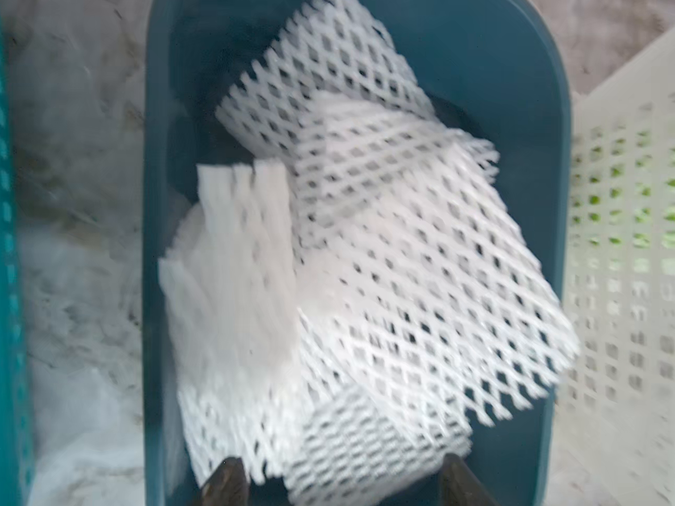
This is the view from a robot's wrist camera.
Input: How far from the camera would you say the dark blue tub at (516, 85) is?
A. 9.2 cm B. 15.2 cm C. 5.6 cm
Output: B
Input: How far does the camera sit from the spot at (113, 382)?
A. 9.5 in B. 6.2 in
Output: B
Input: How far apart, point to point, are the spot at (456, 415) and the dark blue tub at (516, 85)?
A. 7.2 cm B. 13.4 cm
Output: B
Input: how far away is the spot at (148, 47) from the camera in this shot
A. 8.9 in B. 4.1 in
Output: B
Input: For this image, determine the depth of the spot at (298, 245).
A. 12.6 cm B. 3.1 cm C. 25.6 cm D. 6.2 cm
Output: A
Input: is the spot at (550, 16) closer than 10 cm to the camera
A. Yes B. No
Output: B
